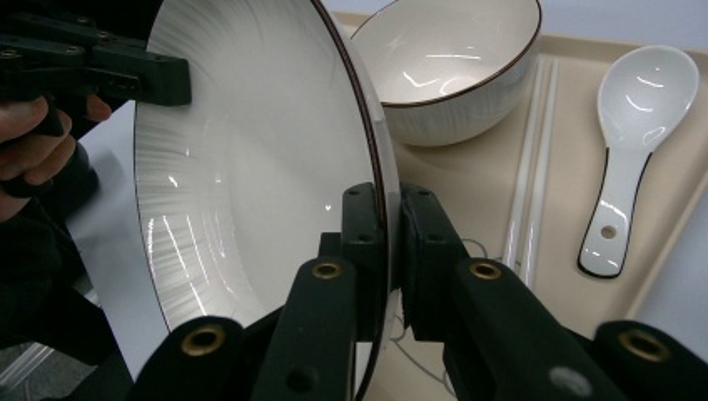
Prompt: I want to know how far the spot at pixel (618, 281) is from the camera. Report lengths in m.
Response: From where the picture was taken, the spot at pixel (618, 281) is about 0.16 m away.

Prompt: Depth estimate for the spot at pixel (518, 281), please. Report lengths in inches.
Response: From the lens, the spot at pixel (518, 281) is about 3 in away.

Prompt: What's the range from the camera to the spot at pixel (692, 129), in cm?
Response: From where the picture was taken, the spot at pixel (692, 129) is about 19 cm away.

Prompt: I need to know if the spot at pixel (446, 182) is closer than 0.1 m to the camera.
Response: No.

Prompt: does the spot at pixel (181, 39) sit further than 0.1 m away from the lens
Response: Yes.

